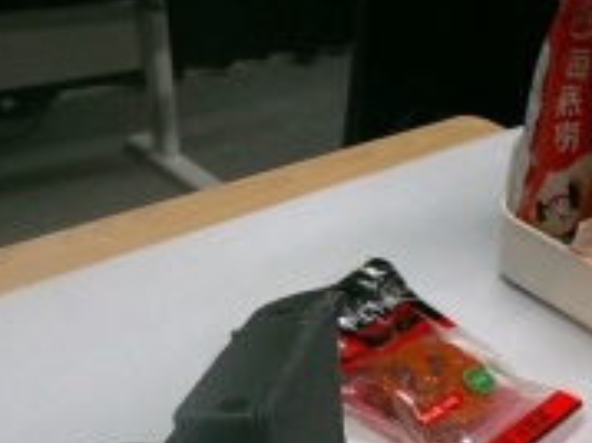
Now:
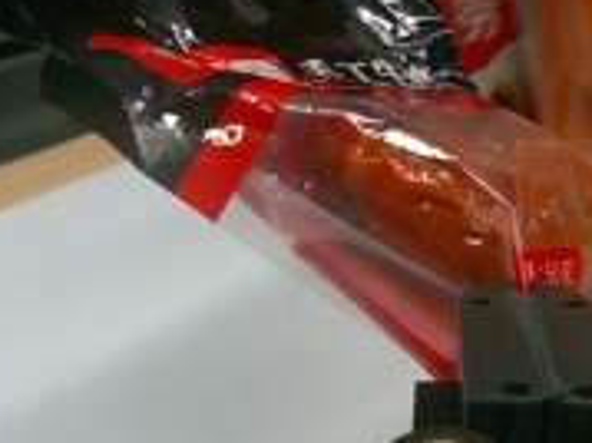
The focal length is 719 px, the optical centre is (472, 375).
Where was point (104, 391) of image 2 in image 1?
hidden
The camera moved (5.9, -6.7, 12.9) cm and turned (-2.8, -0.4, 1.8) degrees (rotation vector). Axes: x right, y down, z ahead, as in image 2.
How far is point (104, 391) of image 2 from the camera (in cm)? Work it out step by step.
Same point in image 1: hidden, so can't triangulate
Depth by eye ≈ 25.4 cm
